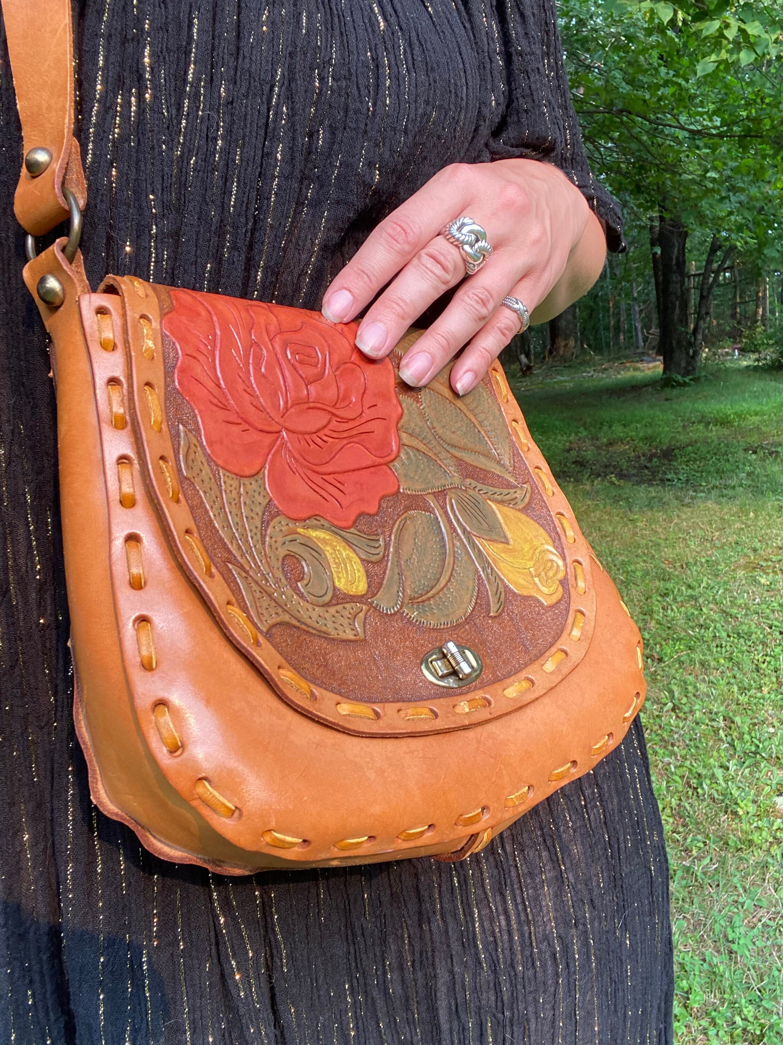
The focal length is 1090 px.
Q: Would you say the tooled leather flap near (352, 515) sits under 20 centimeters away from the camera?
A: No
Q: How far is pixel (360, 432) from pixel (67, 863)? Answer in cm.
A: 22.9
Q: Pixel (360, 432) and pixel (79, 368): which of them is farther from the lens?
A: pixel (360, 432)
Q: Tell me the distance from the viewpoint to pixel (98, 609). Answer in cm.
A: 40.4
